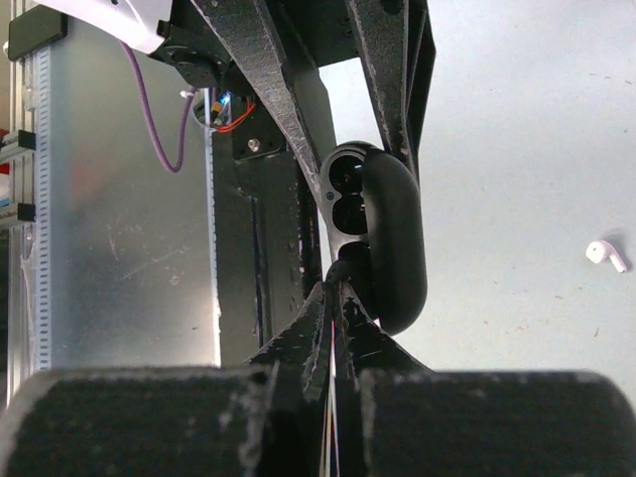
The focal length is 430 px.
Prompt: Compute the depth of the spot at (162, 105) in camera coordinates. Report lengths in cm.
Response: 59.3 centimetres

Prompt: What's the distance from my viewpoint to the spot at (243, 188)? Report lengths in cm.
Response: 51.1 centimetres

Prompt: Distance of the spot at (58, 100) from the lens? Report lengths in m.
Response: 0.719 metres

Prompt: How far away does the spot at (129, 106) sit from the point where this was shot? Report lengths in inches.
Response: 24.7 inches

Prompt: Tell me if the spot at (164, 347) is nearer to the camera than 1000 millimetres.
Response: Yes

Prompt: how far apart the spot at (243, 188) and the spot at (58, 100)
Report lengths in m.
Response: 0.428 metres

